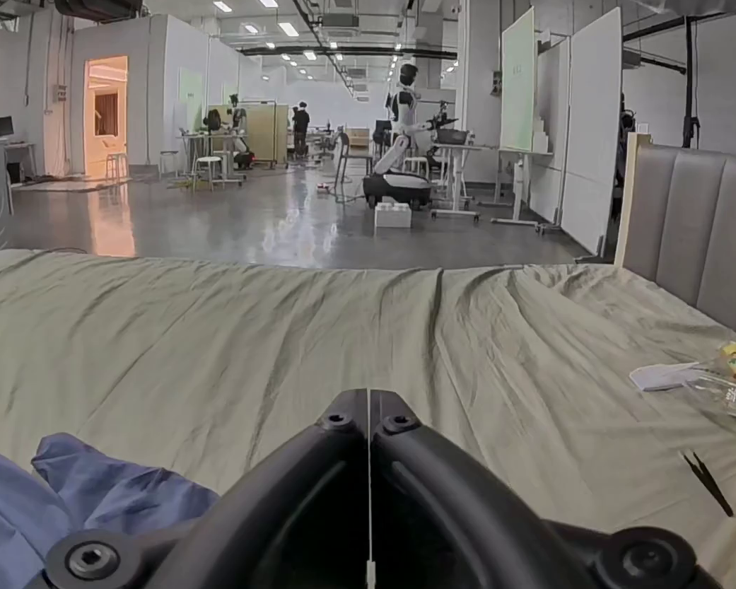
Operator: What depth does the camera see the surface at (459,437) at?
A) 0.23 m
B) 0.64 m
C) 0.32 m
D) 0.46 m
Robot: D
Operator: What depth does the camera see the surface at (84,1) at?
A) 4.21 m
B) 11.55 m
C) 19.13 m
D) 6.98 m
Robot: A
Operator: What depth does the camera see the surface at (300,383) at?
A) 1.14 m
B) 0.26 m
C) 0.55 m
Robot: C
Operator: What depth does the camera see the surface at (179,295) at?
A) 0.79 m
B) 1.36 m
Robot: A
